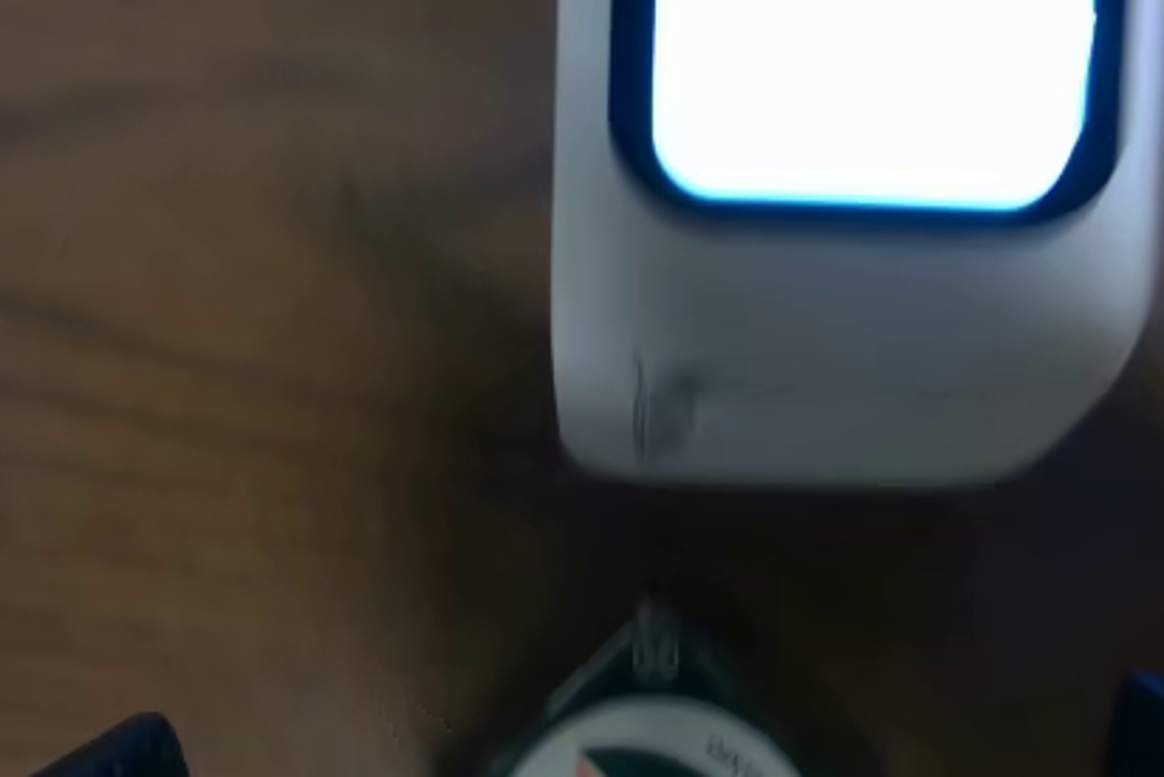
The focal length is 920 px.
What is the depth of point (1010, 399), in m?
0.14
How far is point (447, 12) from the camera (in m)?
0.21
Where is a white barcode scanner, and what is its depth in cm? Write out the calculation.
Position in the image: (854, 218)
Opposite edges: (555, 213), (1159, 213)
Apparent size = 1159 - 555 = 604 px
True size ~ 8.3 cm
Depth = focal length * true size / apparent size = 920 * 8.3 / 604 = 12.6 cm
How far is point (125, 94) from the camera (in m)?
0.20
